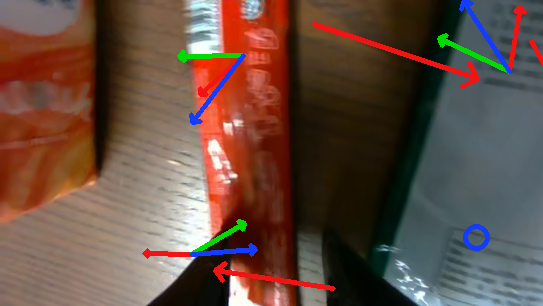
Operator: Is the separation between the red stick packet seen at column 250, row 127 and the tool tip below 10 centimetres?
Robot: Yes
